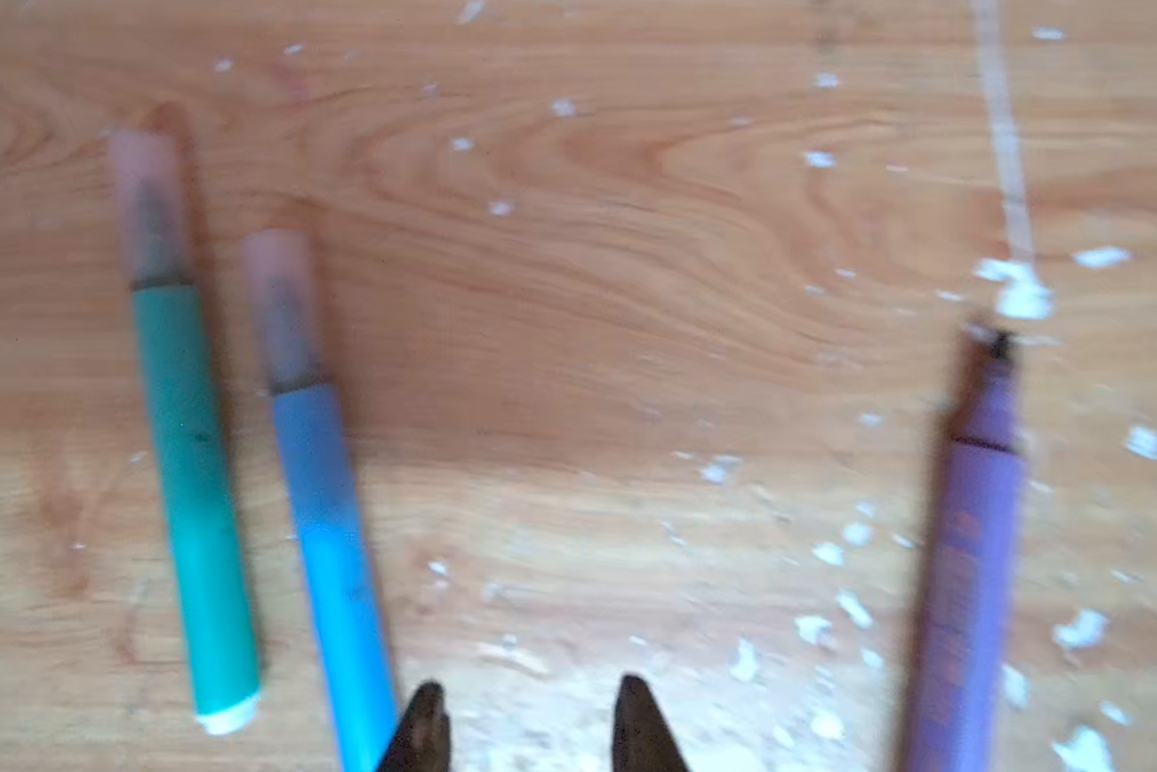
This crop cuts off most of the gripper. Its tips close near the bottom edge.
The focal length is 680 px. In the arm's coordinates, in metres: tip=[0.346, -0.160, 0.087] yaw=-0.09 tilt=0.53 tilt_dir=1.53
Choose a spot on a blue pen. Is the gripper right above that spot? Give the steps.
Blue pen: at (276, 251)
Where the gripper would land: (518, 572)
Error right in the picture ≈ -0.059 m
Error up in the picture ≈ 0.074 m
Picture right, in the arm's axes = (cos(yaw), sin(yaw)) = (cos(-0.09), sin(-0.09)) = (0.996, -0.090)
Picture up, in the arm's axes = (-sin(yaw), cos(yaw)) = (0.090, 0.996)
Move = error right * picture right + error up * picture up = -0.059 * (0.996, -0.090) + 0.074 * (0.090, 0.996) = (-0.052, 0.079) m
Goal = tip + move = (0.346, -0.160) + (-0.052, 0.079) = (0.294, -0.081) m
Distance to move = sqrt((-0.052)^2 + 0.079^2) = 0.095 m
Lined up (within 0.02 m)? 0.095 >= 0.02, so no
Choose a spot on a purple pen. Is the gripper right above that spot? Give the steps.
Purple pen: at (972, 561)
Where the gripper would land: (518, 572)
Error right in the picture ≈ 0.103 m
Error up in the picture ≈ 0.006 m
Picture right, in the arm's axes = (cos(yaw), sin(yaw)) = (cos(-0.09), sin(-0.09)) = (0.996, -0.090)
Picture up, in the arm's axes = (-sin(yaw), cos(yaw)) = (0.090, 0.996)
Move = error right * picture right + error up * picture up = 0.103 * (0.996, -0.090) + 0.006 * (0.090, 0.996) = (0.103, -0.003) m
Goal = tip + move = (0.346, -0.160) + (0.103, -0.003) = (0.449, -0.163) m
Distance to move = sqrt(0.103^2 + (-0.003)^2) = 0.103 m
Lined up (within 0.02 m)? 0.103 >= 0.02, so no
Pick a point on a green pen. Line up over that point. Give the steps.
Green pen: at (176, 356)
Where the gripper would land: (518, 572)
Error right in the picture ≈ -0.081 m
Error up in the picture ≈ 0.050 m
Picture right, in the arm's axes = (cos(yaw), sin(yaw)) = (cos(-0.09), sin(-0.09)) = (0.996, -0.090)
Picture up, in the arm's axes = (-sin(yaw), cos(yaw)) = (0.090, 0.996)
Move = error right * picture right + error up * picture up = -0.081 * (0.996, -0.090) + 0.050 * (0.090, 0.996) = (-0.076, 0.057) m
Goal = tip + move = (0.346, -0.160) + (-0.076, 0.057) = (0.270, -0.103) m
Distance to move = sqrt((-0.076)^2 + 0.057^2) = 0.095 m
Lined up before moving (within 0.02 m)? 0.095 >= 0.02, so no
